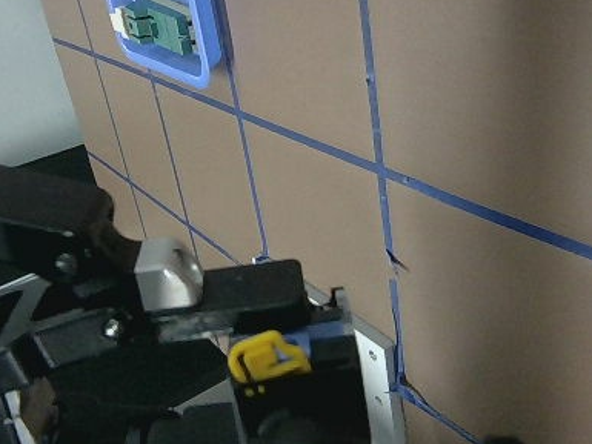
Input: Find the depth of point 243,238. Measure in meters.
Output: 0.93 meters
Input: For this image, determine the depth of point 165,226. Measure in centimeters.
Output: 120 centimeters
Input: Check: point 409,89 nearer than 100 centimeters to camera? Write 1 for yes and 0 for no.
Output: 1
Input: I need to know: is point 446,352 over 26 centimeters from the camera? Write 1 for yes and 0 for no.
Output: 1
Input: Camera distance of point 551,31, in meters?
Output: 0.41 meters
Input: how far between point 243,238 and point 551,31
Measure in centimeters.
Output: 58 centimeters
